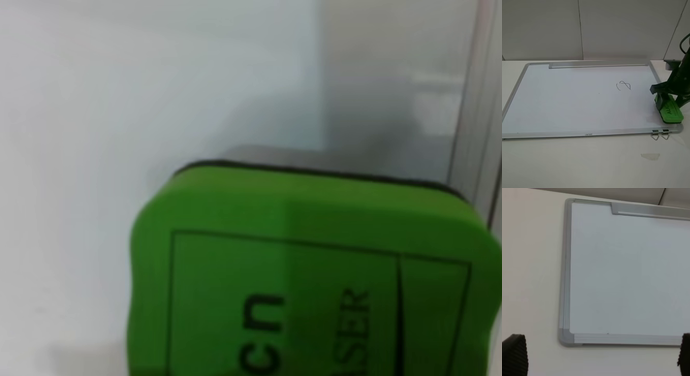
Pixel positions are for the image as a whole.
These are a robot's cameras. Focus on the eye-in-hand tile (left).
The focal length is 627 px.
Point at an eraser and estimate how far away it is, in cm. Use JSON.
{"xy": [315, 342], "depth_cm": 9.6}
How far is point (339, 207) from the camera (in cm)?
9.1
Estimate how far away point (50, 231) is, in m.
0.155
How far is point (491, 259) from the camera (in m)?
0.092
